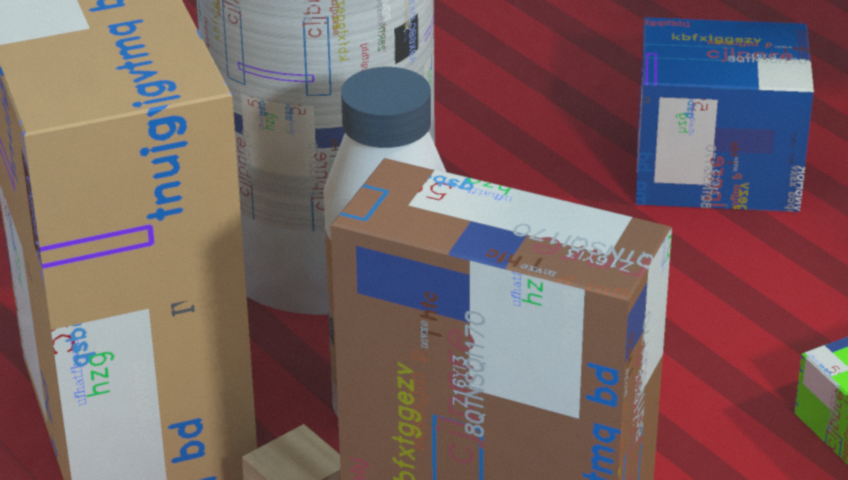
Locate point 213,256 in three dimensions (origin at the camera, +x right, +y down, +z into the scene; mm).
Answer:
(-68, 5, 724)

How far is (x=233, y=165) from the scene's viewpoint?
0.706 meters

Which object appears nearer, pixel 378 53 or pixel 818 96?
pixel 378 53

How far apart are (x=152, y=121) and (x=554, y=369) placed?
15.2 cm

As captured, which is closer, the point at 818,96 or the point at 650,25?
the point at 650,25

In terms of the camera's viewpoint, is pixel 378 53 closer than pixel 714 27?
Yes

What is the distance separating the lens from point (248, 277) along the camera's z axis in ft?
2.834

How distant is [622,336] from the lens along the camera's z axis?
2.014ft

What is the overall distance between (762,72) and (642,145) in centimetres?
5.6

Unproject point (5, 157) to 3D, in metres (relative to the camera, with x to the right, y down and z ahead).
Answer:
(-0.140, -0.028, 0.745)

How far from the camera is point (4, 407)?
81.8 cm

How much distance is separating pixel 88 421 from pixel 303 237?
0.131 metres

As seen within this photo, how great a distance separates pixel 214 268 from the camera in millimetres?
727

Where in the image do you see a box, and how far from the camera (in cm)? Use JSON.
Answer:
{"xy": [723, 114], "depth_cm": 88.7}

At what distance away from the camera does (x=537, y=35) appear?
1027 mm

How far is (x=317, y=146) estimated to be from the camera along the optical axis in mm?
815

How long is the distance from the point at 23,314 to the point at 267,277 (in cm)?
10.1

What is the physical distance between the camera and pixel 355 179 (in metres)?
0.745
